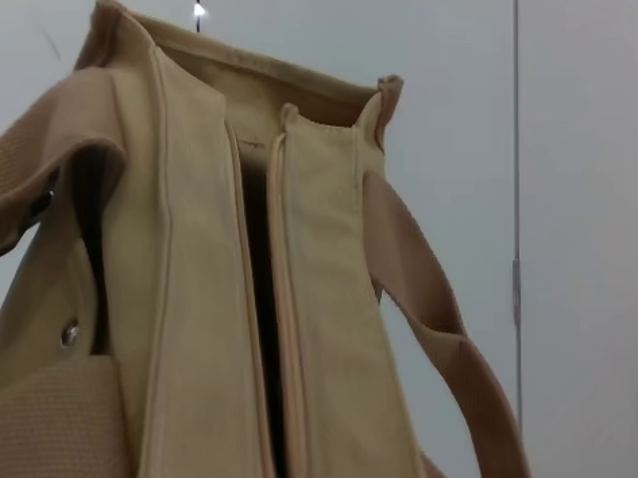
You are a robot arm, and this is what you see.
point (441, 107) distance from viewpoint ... 711 millimeters
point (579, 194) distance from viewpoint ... 684 millimeters
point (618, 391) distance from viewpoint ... 639 millimeters
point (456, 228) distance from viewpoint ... 704 millimeters
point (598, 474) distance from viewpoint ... 641 millimeters
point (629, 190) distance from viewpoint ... 653 millimeters
